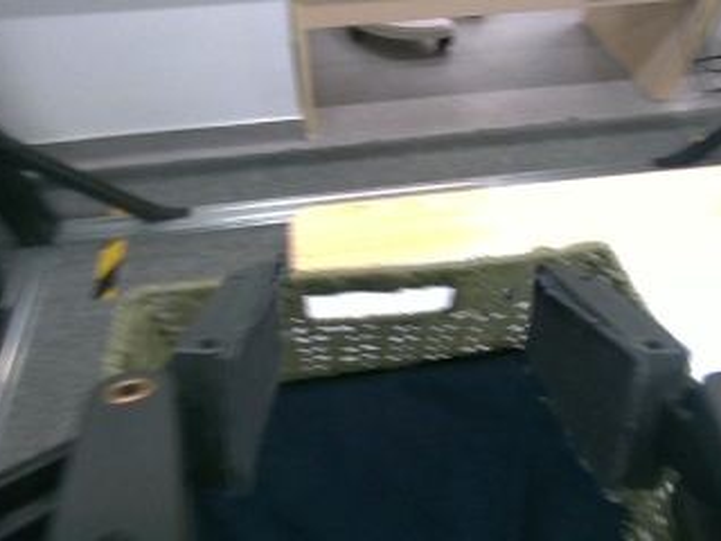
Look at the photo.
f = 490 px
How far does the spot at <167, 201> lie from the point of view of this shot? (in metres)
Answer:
1.337 metres.
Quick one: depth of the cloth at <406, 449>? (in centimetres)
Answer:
29.5 centimetres.
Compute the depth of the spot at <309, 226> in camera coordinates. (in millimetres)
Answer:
459 millimetres.
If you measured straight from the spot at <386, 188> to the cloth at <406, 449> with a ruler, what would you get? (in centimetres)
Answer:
112.8 centimetres.
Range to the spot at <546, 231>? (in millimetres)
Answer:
460 millimetres.
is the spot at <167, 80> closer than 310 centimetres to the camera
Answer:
Yes.
